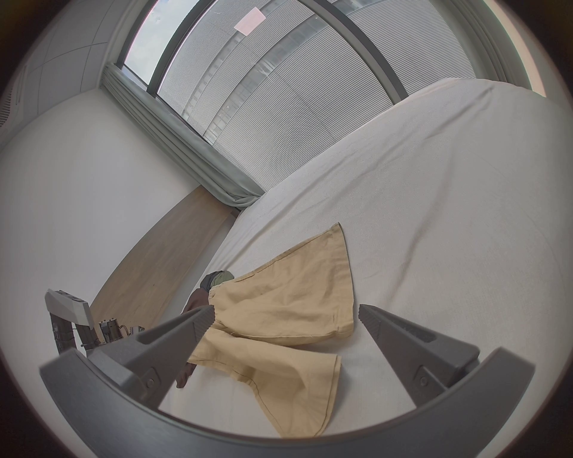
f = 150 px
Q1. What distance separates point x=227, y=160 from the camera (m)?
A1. Approx. 1.207 m

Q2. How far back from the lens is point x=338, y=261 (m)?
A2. Approx. 0.267 m

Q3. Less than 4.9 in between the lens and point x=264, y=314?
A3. No

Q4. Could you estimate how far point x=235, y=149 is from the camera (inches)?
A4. Approx. 47.2 in

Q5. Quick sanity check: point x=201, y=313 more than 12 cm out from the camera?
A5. No

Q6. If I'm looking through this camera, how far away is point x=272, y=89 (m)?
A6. Approx. 0.861 m

